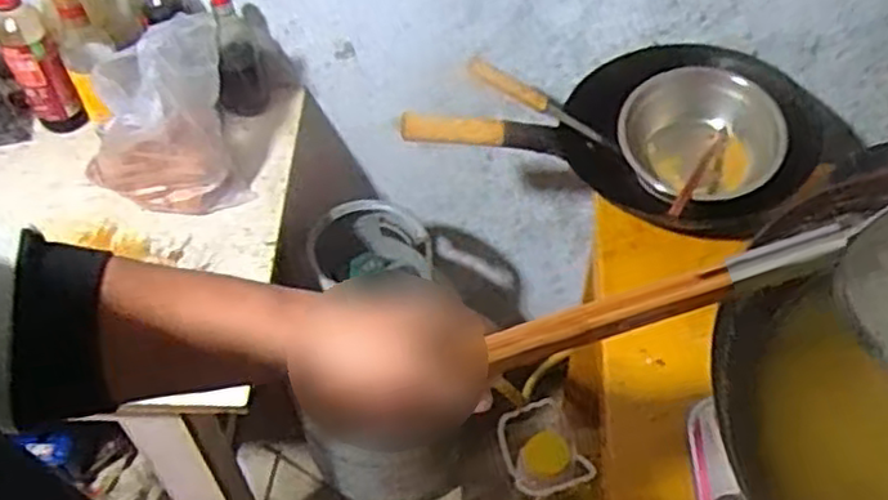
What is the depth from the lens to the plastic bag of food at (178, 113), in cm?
107.9
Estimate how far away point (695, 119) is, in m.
1.101
